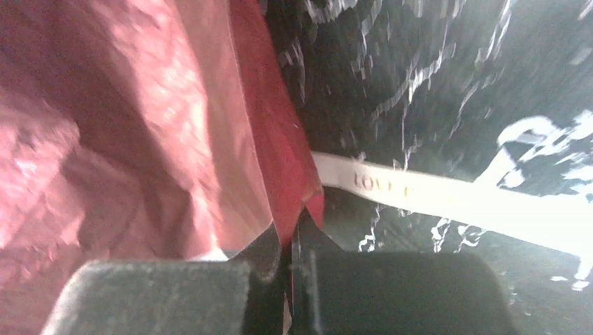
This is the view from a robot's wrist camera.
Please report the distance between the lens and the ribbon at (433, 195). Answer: Approximately 18.3 centimetres.
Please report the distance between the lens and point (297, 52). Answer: Approximately 21.2 centimetres.
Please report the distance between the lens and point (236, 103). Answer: Approximately 20.9 centimetres.
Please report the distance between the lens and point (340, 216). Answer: Approximately 24.6 centimetres.
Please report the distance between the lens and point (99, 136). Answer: Approximately 23.7 centimetres.
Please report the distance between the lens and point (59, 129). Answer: Approximately 23.1 centimetres.
